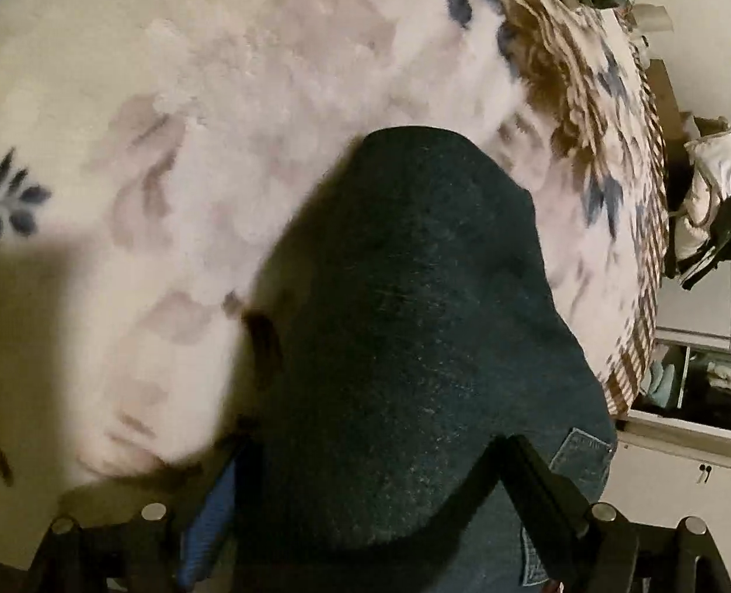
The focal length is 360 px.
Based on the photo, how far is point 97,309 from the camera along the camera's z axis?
0.071 meters

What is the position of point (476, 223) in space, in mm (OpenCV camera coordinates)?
(32, -22, 99)

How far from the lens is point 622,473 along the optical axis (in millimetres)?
1739

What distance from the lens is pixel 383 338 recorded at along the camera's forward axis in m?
0.083

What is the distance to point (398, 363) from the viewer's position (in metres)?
0.082

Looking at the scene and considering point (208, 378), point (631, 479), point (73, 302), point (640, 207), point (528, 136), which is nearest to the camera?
point (73, 302)

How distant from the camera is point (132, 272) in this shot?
0.075 meters

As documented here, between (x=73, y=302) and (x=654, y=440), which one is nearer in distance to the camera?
(x=73, y=302)

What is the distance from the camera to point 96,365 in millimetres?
72

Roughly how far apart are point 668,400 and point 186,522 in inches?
89.00

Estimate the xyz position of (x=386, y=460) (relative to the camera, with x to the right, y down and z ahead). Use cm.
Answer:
(0.5, 3.7, 7.4)

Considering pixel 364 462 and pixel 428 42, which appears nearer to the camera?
pixel 364 462

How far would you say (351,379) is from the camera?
80mm

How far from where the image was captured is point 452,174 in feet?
0.312

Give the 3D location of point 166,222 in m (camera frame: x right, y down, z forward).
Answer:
(-0.049, -0.020, 0.079)

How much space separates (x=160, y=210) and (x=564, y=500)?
0.389 feet

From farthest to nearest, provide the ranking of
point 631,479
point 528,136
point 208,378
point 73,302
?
point 631,479, point 528,136, point 208,378, point 73,302

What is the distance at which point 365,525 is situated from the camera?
0.069m

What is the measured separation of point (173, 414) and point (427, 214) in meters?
0.087

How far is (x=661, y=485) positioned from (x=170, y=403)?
2.695 m

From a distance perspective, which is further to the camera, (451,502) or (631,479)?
(631,479)

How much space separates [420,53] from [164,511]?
0.513ft

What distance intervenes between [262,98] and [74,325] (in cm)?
7.6
